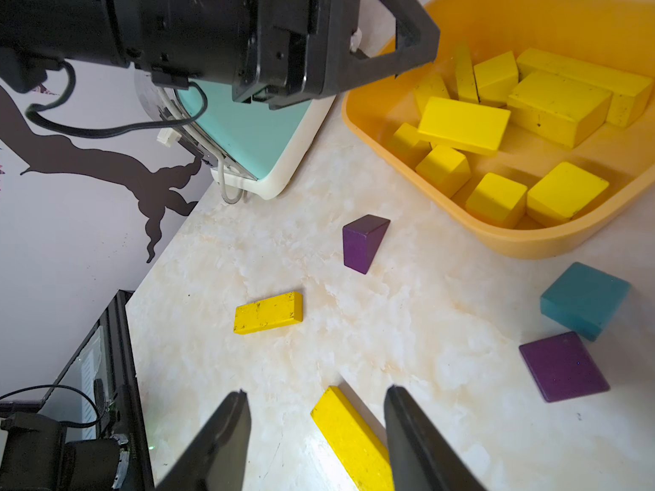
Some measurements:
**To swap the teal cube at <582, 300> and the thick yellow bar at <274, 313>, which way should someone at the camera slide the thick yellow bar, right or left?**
right

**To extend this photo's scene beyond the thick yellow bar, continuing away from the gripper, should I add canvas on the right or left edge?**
left

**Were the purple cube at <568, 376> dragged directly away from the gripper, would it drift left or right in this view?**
right

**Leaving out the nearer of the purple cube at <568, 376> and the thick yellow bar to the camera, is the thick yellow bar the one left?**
yes

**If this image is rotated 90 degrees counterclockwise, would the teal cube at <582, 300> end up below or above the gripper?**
above

